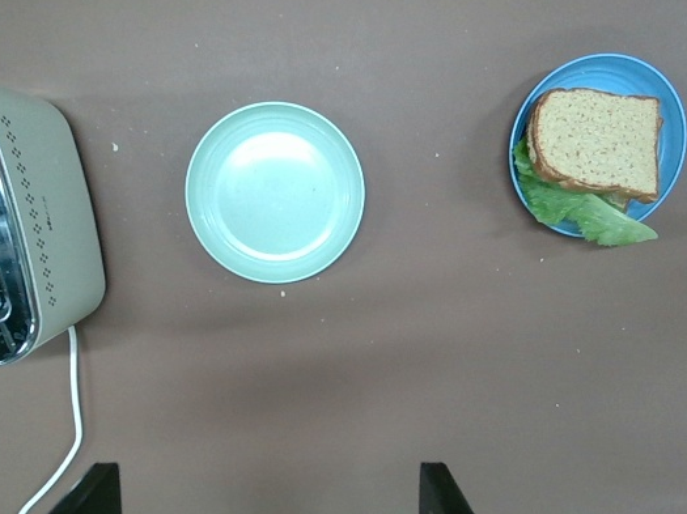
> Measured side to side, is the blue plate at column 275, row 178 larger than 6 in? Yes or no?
yes
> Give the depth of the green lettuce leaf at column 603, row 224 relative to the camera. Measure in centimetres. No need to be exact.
about 54 cm
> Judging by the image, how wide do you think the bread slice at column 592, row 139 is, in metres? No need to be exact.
about 0.14 m
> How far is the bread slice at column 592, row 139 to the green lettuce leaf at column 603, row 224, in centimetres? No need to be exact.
about 9 cm
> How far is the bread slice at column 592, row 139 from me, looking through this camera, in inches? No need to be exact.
about 21 in
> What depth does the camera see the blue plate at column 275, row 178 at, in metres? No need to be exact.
about 0.58 m
